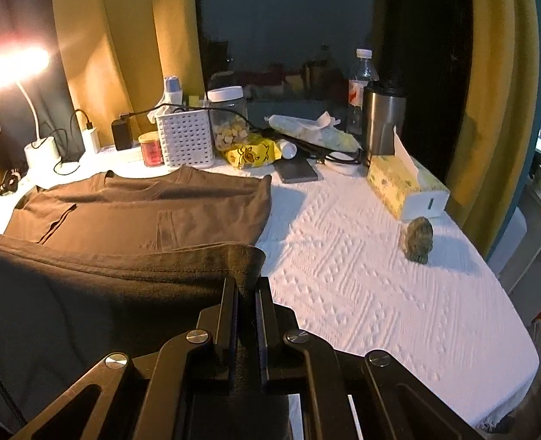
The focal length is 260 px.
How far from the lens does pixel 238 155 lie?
45.5 centimetres

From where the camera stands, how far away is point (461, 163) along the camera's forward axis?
493 mm

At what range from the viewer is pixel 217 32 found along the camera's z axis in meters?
0.513

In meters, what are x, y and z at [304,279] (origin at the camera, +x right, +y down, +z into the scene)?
(0.037, 0.065, 0.282)

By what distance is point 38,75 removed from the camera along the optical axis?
36.0cm

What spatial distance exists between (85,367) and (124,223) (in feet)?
0.810

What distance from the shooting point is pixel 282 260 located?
304 millimetres

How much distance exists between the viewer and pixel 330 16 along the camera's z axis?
22.19 inches

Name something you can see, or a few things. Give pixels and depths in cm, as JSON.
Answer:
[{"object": "white quilted bedspread", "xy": [377, 278], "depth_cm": 27.9}]

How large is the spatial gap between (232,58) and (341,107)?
355mm

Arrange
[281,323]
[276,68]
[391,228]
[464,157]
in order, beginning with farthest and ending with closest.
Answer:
[276,68], [464,157], [391,228], [281,323]

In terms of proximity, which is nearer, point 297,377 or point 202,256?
point 297,377

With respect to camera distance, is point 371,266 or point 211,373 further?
point 371,266

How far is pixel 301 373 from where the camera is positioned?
0.064 m

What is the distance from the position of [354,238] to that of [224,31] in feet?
1.826

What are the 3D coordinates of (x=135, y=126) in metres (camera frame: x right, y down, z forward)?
(-0.300, -0.210, 0.511)

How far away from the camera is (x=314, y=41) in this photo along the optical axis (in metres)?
0.602

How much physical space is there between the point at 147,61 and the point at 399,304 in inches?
24.57
